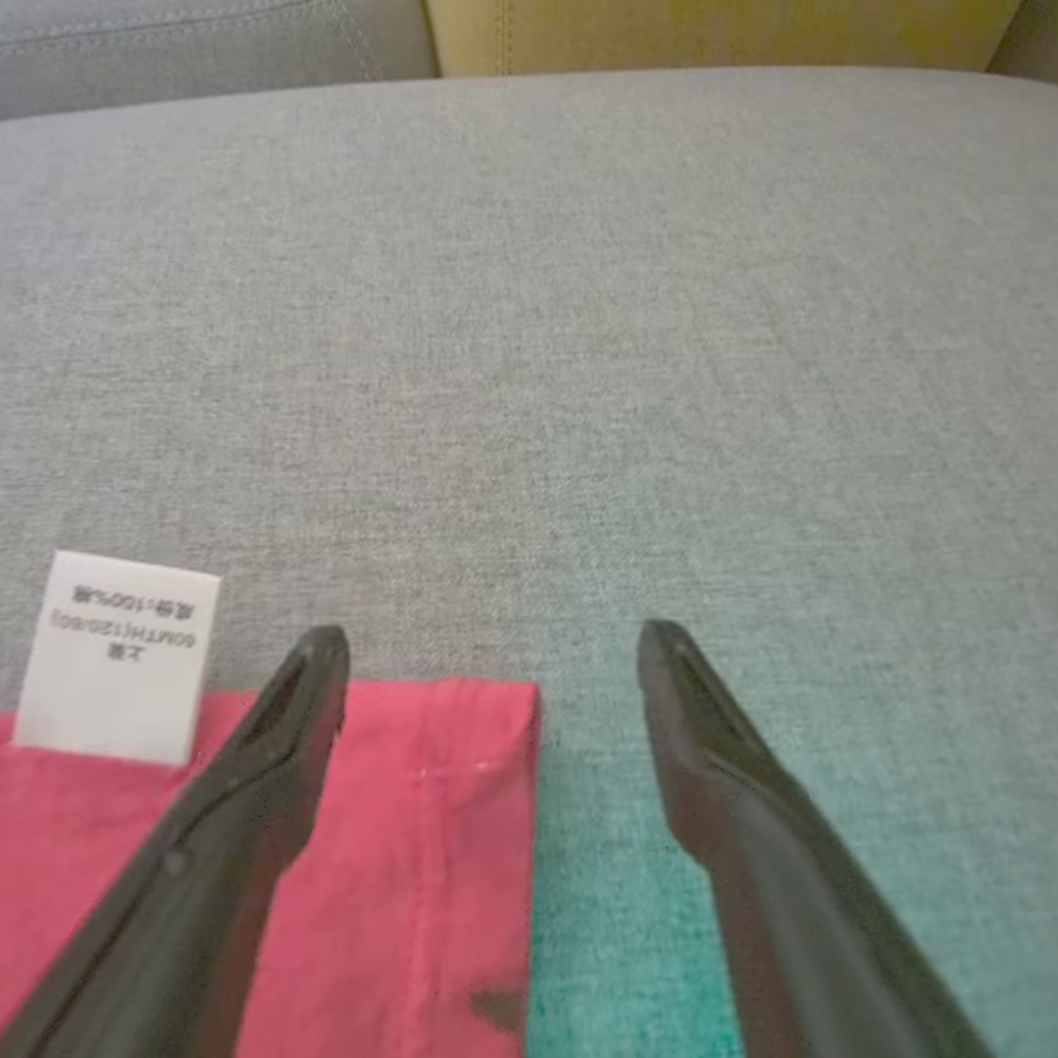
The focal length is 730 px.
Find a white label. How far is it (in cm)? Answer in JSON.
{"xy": [91, 700], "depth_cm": 11.9}
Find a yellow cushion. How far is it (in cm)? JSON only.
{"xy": [497, 34], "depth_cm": 36.3}
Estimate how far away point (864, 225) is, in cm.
20.3
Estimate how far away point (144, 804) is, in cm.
11.6
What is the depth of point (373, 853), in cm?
11.4
